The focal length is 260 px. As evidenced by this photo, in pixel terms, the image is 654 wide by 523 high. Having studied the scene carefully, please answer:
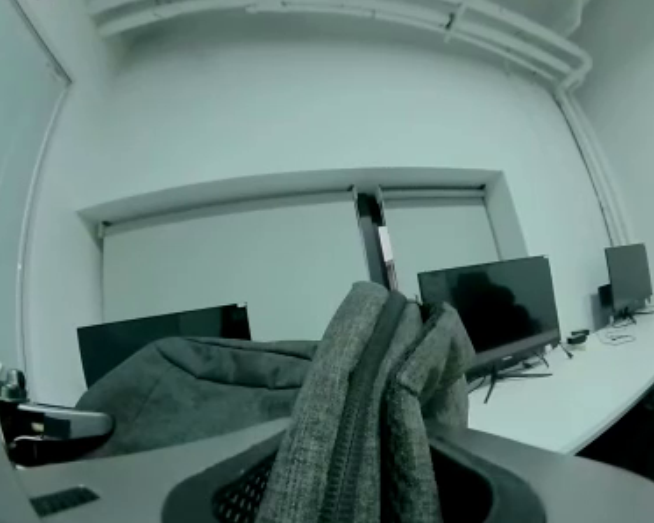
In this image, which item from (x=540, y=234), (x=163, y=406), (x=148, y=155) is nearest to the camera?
(x=163, y=406)

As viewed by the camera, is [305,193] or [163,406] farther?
[305,193]

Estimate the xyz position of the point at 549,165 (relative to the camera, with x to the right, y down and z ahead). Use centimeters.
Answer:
(144.7, -68.2, 137.4)

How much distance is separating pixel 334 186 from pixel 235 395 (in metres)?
1.167

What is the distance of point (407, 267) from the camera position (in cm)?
127.6

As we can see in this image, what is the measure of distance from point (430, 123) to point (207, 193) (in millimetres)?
1174

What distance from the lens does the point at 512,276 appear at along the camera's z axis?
2.728 ft

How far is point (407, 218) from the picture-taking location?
4.427 ft

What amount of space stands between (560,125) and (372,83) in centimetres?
157.5

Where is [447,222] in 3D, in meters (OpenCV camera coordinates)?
(0.663, -0.230, 1.373)

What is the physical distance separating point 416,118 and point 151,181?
131.7cm

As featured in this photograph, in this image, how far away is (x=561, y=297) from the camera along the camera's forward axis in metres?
1.133

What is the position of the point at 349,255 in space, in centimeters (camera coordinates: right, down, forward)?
(10.4, -2.9, 122.1)

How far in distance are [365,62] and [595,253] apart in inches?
75.00

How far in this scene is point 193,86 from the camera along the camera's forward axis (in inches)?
48.11

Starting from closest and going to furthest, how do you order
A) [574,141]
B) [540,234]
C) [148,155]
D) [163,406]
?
[163,406] → [148,155] → [540,234] → [574,141]

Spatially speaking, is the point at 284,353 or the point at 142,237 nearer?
the point at 284,353

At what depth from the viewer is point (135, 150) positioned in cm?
110.0

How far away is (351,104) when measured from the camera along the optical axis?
4.169 feet

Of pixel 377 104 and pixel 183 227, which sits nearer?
pixel 183 227

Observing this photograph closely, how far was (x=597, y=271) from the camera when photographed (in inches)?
48.16

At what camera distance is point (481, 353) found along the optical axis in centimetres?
77.0

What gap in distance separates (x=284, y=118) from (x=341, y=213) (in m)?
0.527
